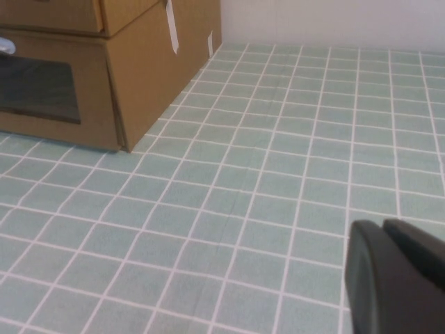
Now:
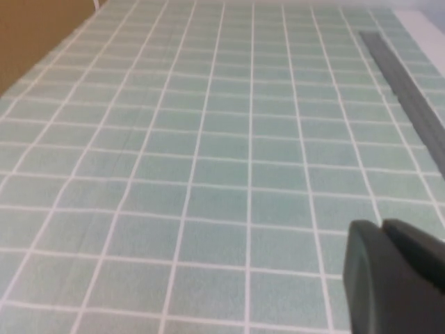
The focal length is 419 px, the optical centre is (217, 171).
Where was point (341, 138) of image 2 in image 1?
[440, 217]
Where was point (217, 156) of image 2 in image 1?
[314, 227]
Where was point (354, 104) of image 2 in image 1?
out of view
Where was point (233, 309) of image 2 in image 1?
out of view
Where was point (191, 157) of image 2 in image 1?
[290, 227]
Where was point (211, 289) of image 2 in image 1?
out of view
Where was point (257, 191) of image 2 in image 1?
hidden
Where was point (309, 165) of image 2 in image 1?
hidden
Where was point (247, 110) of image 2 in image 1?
[345, 177]
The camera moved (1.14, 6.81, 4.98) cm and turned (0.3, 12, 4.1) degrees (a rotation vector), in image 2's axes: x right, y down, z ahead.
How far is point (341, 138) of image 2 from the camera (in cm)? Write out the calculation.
Match in image 1: (440, 217)
Lens distortion: small
Without the rotation = (440, 217) rotated by (-0.3, -12, -4.1) degrees = (340, 204)
Parallax in y = 204 − 138 = 66 px
Pixels from centre = 204 − 171 = 33 px
Depth = (focal length × move down − pixels from centre × move ahead) / parallax = (419 × 6.81 − 33 × 4.98) / 66 = (2853.39 − 164.34) / 66 = 2689.05 / 66 = 40.7 cm
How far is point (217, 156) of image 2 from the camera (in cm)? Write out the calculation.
Match in image 1: (314, 227)
Lens distortion: small
Without the rotation = (314, 227) rotated by (-0.3, -12, -4.1) degrees = (228, 224)
Parallax in y = 224 − 156 = 68 px
Pixels from centre = 224 − 171 = 53 px
Depth = (focal length × move down − pixels from centre × move ahead) / parallax = (419 × 6.81 − 53 × 4.98) / 68 = (2853.39 − 263.94) / 68 = 2589.45 / 68 = 38.1 cm
